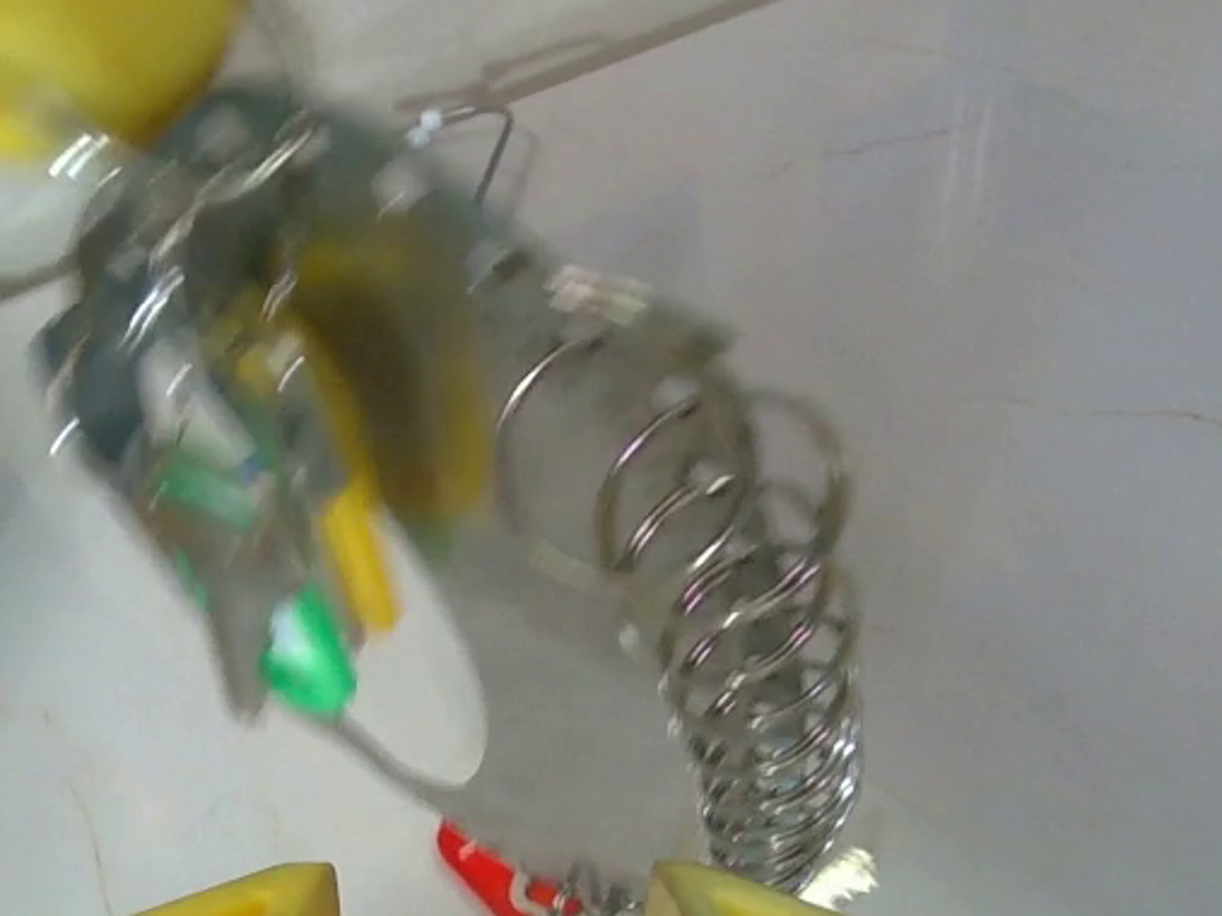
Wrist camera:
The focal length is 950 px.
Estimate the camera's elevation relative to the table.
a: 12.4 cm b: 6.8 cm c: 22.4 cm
c
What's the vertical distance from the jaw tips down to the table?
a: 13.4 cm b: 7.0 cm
a
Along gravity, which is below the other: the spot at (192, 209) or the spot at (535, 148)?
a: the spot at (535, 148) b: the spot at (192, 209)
a
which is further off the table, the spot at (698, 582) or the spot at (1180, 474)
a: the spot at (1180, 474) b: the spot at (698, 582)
b
